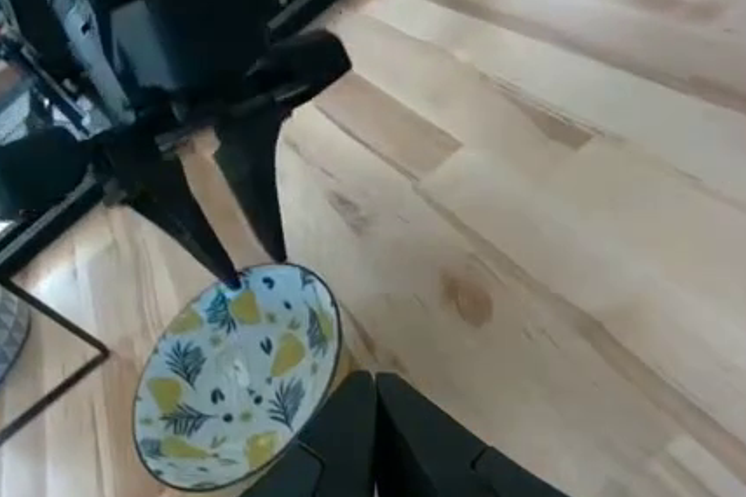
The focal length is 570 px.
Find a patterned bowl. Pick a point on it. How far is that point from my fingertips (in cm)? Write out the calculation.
Where the fingertips would meet: at (382, 403), depth ≈ 11.0 cm
Patterned bowl: at (243, 363), depth ≈ 30.3 cm
Ahead = object depth - fingertip depth = 30.3 - 11.0 = 19.3 cm
Right of the fingertips ≈ -5.7 cm
Down from the fingertips ≈ 1.3 cm
Straight-line distance = √(ahead² + right² + down²) = √(19.3² + (-5.7)² + 1.3²) = 20.2 cm
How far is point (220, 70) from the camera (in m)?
0.227
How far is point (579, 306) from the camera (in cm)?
25.5
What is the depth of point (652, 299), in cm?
23.9
